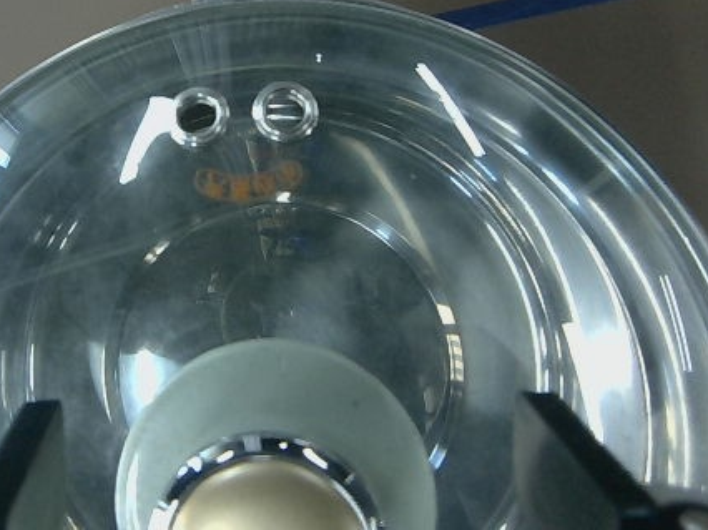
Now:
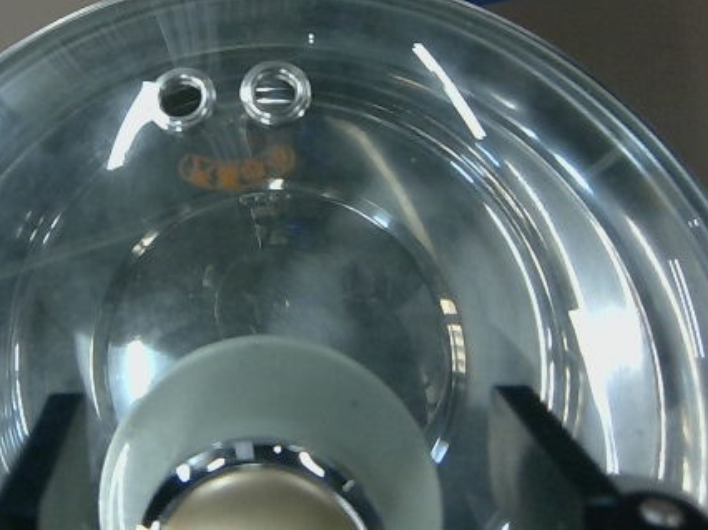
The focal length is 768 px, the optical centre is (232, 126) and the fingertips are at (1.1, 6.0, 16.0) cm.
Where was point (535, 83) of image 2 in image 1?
[529, 105]
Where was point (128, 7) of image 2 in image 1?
[146, 30]
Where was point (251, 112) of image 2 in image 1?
[262, 129]
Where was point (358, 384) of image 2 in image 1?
[359, 385]
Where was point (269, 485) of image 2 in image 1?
[275, 475]
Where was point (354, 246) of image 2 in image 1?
[357, 257]
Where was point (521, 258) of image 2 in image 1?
[517, 271]
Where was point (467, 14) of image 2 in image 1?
[465, 39]
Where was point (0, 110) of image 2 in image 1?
[23, 126]
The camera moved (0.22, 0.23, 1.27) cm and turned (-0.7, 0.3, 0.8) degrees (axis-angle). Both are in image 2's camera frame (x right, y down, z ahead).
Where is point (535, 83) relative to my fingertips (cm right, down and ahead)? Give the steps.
In image 1: (529, 105)
Lens distortion: small, but the point shifts too little to triangulate reliably
Estimated depth ≈ 18.9 cm
Right of the camera = (x − centre x) × depth ÷ focal length = (535 − 232) × 18.9 ÷ 768 = 7.5 cm
Down from the camera = (y − centre y) × depth ÷ focal length = (83 − 126) × 18.9 ÷ 768 = -1.1 cm
Offset = (right, down, depth) − fingertips = (7.5, -1.1, 18.9) − (1.1, 6.0, 16.0) = (6.4, -7.1, 2.9) cm
Is that point where the fingertips would close? no
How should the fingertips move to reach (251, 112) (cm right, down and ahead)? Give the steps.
In image 1: (262, 129)
Lens distortion: small
Corrected for the turn = (262, 129) rotated by (0.7, -0.3, -0.8) degrees = (258, 119)
Parallax in x = 258 − 251 = 7 px, too small to triangulate
Estimated depth ≈ 21.9 cm
Right of the camera = (x − centre x) × depth ÷ focal length = (251 − 232) × 21.9 ÷ 768 = 0.5 cm
Down from the camera = (y − centre y) × depth ÷ focal length = (112 − 126) × 21.9 ÷ 768 = -0.4 cm
Offset = (right, down, depth) − fingertips = (0.5, -0.4, 21.9) − (1.1, 6.0, 16.0) = (-0.6, -6.4, 5.9) cm
Is that point where the fingertips would close? no
